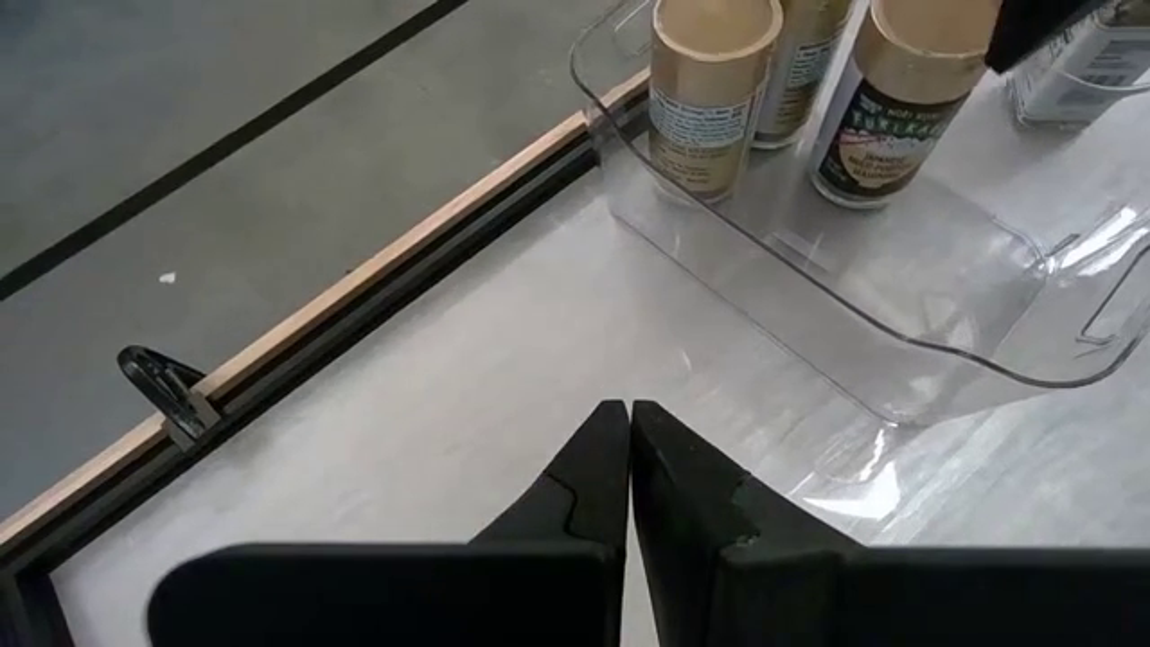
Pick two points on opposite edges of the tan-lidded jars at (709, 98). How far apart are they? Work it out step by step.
Physical size ≈ 5.4 cm
Opposite edges: (648, 95), (758, 101)
Apparent size = sqrt((758 - 648)^2 + (101 - 95)^2) = 110 px
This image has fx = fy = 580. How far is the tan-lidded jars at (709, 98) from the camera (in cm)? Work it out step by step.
Depth = focal length * physical size / apparent size = 580 * 5.4 / 110 = 28.5 cm
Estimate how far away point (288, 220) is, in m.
1.504
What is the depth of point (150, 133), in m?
1.682
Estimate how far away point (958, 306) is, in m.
0.319
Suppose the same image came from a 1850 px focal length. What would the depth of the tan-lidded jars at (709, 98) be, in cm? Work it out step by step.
Depth = focal length * physical size / apparent size = 1850 * 5.4 / 110 = 90.8 cm
